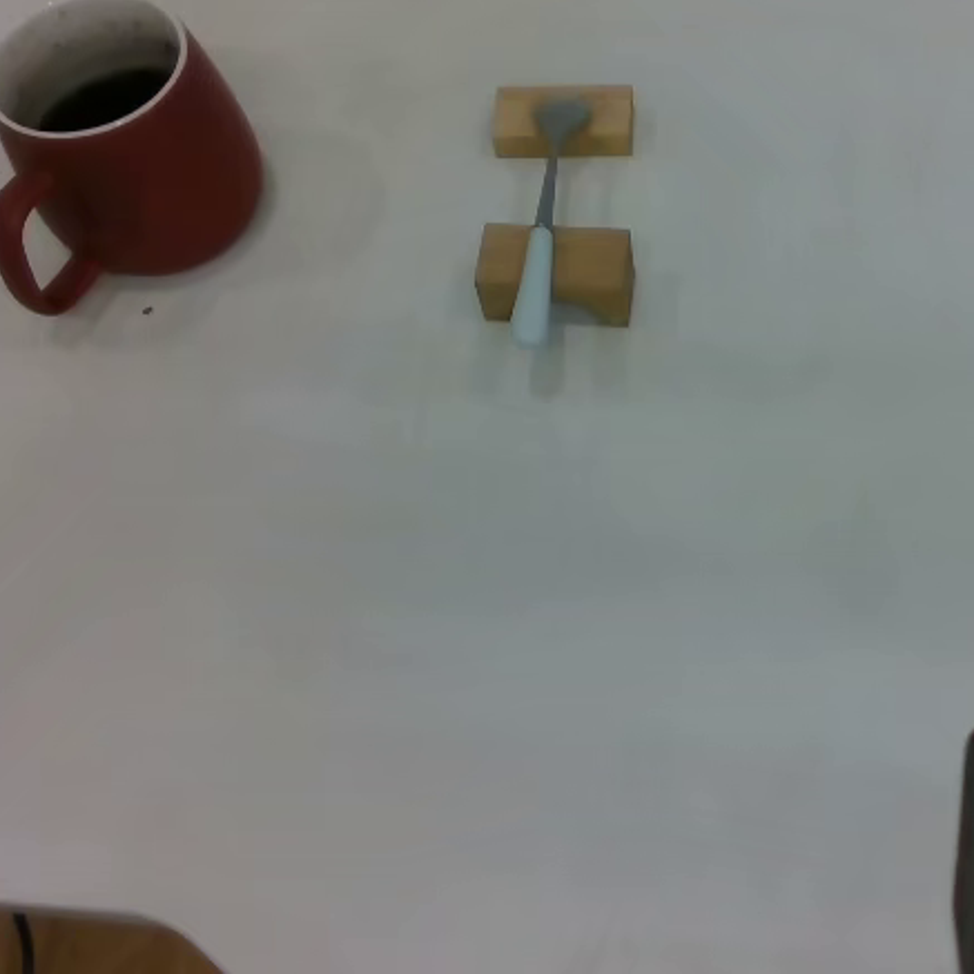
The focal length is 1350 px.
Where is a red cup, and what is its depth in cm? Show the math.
Pixel: (150, 192)
Endpoints: (57, 6), (151, 273)
Apparent span = √((151 − 57)² + (273 − 6)²) = 283 px
Physical span ≈ 11.1 cm
Depth = focal length × physical span / apparent span = 1350 × 11.1 / 283 = 53.0 cm
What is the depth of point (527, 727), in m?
0.471
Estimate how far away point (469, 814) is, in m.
0.458
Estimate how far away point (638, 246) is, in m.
0.572
